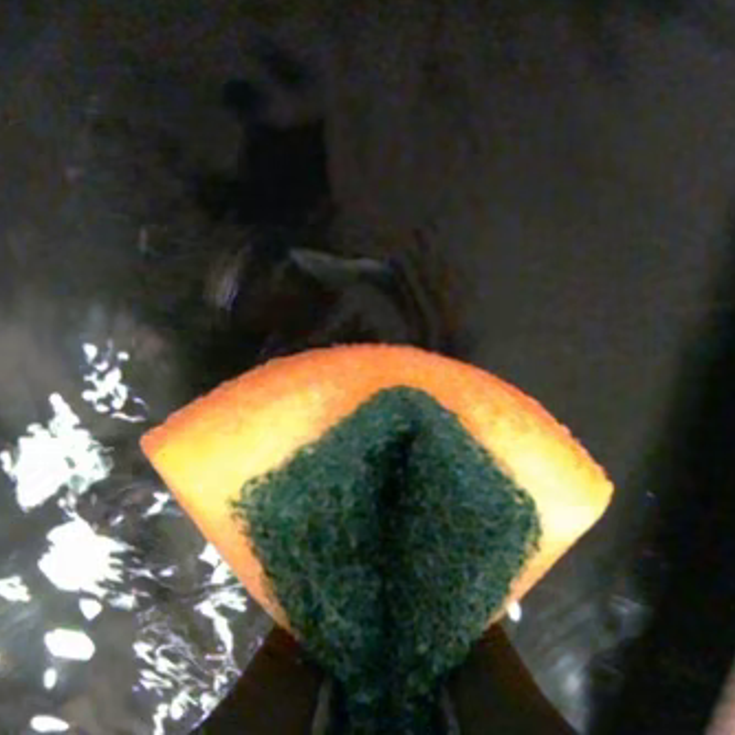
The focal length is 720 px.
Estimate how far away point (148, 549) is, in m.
0.147
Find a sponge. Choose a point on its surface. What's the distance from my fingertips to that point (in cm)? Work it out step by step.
Where the fingertips would meet: at (378, 593), depth: about 9.5 cm
Sponge: at (390, 491), depth: about 7.1 cm
Ahead = object depth - fingertip depth = 7.1 - 9.5 = -2.4 cm
Right of the fingertips: about 0.1 cm
Down from the fingertips: about -1.9 cm
Straight-line distance = sqrt(ahead^2 + right^2 + down^2) = sqrt((-2.4)^2 + 0.1^2 + (-1.9)^2) = 3.1 cm
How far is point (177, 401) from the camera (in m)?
0.141
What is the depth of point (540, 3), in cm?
13.6
